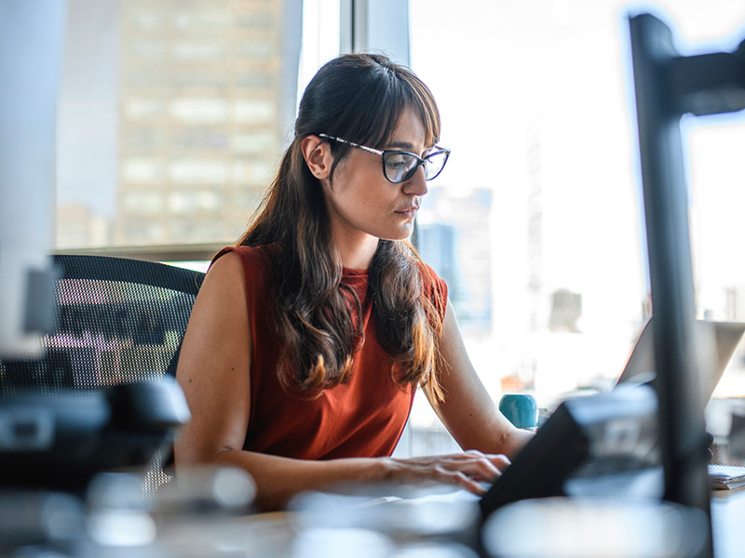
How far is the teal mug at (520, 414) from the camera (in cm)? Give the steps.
Endpoints: (499, 410), (538, 410)
True size ≈ 7.2 cm
Size in pixels = 538 − 499 = 39 px
Focal length ≈ 710 px
Distance from the camera = focal length × true size / size in pixels = 710 × 7.2 / 39 = 131.1 cm
